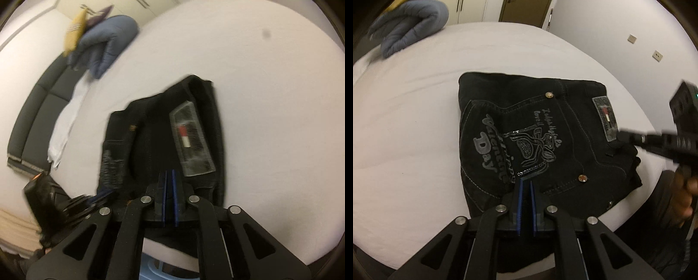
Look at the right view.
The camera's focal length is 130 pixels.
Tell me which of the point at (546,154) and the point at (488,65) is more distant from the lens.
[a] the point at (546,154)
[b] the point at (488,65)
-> [b]
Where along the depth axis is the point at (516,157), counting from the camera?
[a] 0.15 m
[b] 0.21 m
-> [a]
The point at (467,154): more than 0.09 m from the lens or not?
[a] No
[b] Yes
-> [b]
